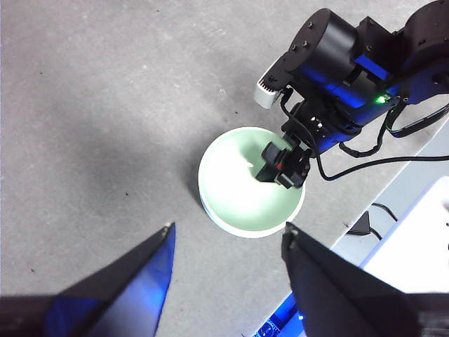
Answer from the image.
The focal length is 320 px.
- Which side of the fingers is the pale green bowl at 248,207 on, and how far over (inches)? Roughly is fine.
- right by 1 inch
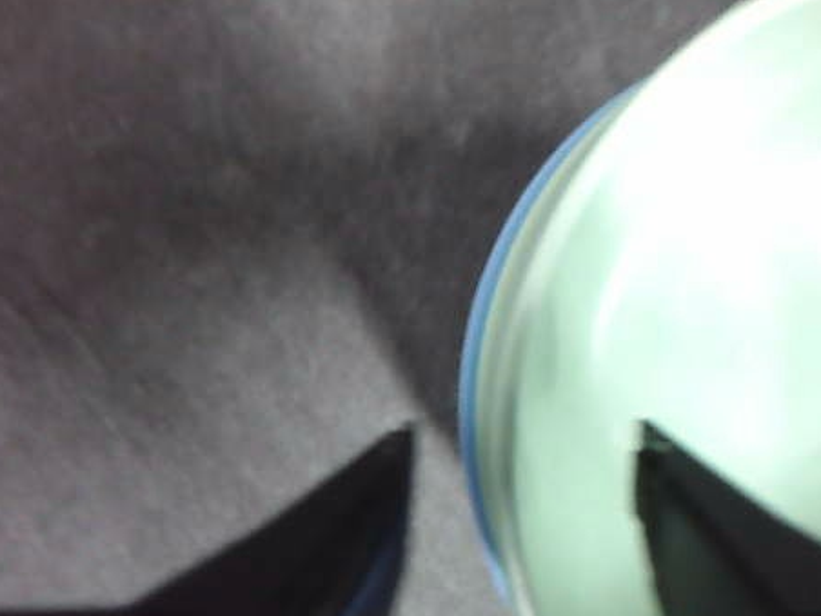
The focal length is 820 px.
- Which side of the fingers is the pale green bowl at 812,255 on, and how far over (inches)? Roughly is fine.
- right by 3 inches
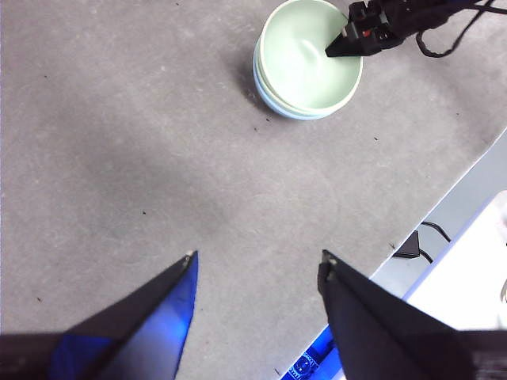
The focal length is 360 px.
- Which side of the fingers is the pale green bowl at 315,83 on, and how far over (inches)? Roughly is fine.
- right by 3 inches
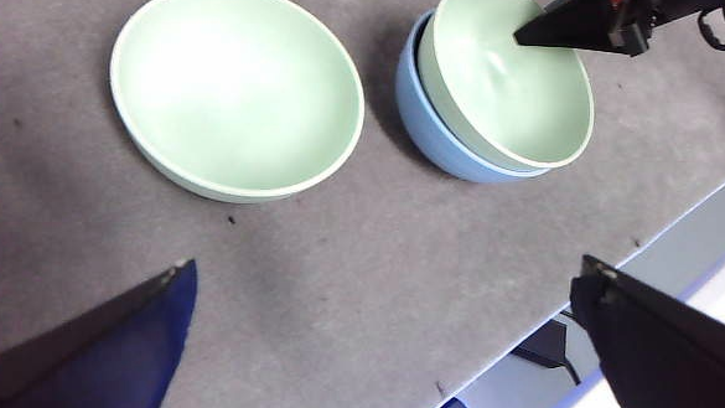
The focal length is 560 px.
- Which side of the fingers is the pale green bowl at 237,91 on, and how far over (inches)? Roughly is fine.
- left by 4 inches
